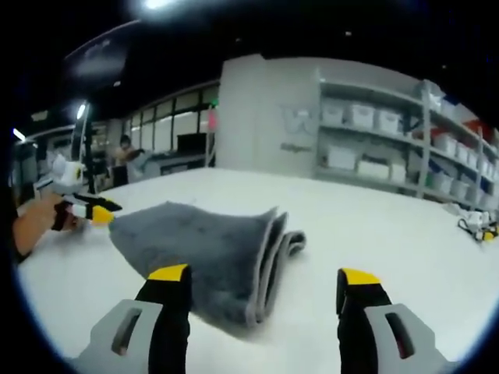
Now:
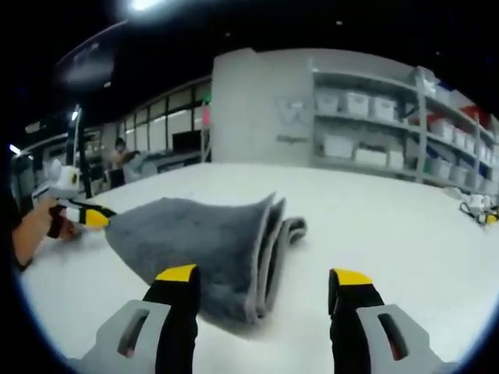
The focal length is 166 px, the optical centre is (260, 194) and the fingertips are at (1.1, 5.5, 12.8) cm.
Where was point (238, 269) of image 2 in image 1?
[241, 277]
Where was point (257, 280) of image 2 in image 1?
[258, 289]
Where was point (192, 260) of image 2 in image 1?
[191, 264]
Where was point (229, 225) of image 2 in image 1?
[232, 235]
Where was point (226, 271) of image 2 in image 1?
[228, 278]
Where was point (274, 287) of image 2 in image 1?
[273, 296]
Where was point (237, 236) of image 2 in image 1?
[240, 246]
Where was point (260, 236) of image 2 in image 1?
[262, 248]
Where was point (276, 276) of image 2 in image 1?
[275, 285]
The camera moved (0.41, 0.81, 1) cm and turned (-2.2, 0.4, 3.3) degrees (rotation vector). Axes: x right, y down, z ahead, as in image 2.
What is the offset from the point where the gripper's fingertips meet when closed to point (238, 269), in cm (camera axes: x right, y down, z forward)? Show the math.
Match in image 1: (241, 277)
Lens distortion: small
Without the rotation = (241, 277) rotated by (2.2, -0.4, -3.3) degrees = (245, 270)
Parallax in x = 245 - 238 = 7 px, too small to triangulate
Depth: about 13.6 cm
Right of the camera: about -1.9 cm
Down from the camera: about 6.7 cm
Offset = (right, down, depth) - fingertips = (-1.9, 6.7, 13.6) - (1.1, 5.5, 12.8) = (-3.0, 1.2, 0.8) cm
Between the fingers? maybe
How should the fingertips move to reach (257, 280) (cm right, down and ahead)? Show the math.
Match in image 1: (258, 289)
Lens distortion: too large to triangulate
Depth: about 12.0 cm
Right of the camera: about -0.2 cm
Down from the camera: about 6.9 cm
Offset = (right, down, depth) - fingertips = (-0.2, 6.9, 12.0) - (1.1, 5.5, 12.8) = (-1.3, 1.4, -0.8) cm
Between the fingers? maybe
